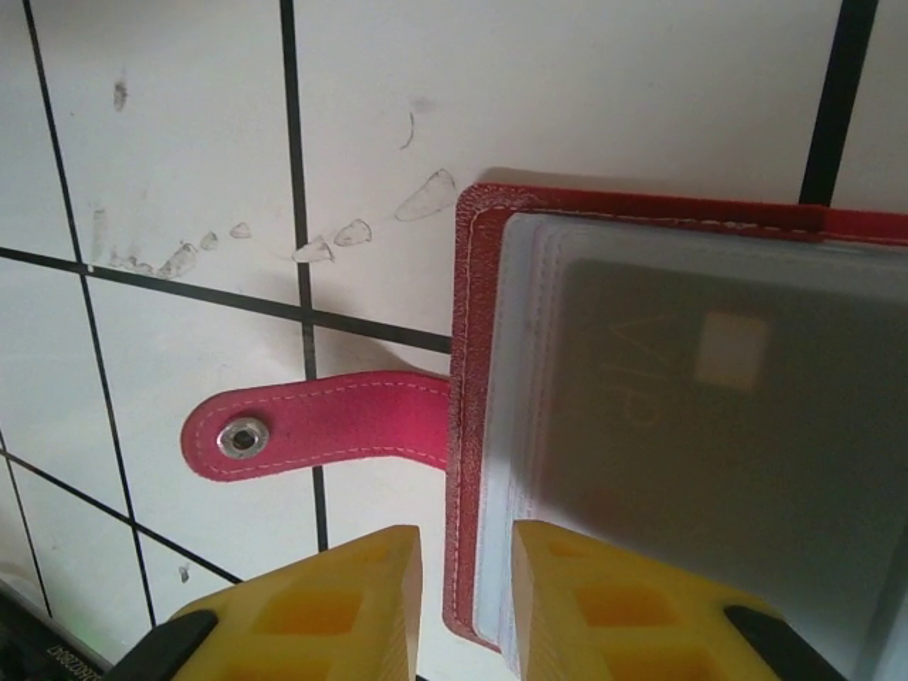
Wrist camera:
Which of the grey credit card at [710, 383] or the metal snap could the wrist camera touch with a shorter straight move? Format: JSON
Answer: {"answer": "the grey credit card"}
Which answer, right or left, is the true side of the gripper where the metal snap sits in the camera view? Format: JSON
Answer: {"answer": "left"}
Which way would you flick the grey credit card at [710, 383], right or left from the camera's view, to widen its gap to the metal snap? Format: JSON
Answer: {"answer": "right"}
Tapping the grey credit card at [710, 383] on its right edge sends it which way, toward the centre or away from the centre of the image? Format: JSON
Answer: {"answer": "toward the centre"}
